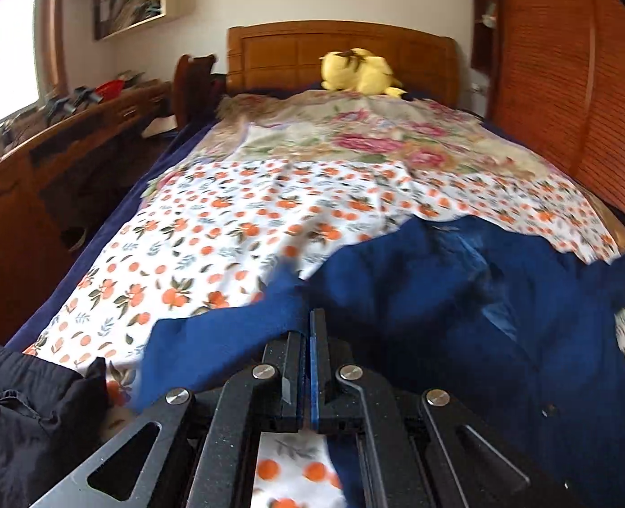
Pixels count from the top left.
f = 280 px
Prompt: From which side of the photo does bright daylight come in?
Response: the left side

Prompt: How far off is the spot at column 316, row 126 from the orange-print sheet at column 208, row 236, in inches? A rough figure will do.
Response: I get 27 inches.

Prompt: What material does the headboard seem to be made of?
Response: wood

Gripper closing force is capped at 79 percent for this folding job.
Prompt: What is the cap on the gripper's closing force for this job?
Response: 79 percent

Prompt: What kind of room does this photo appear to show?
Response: a bedroom

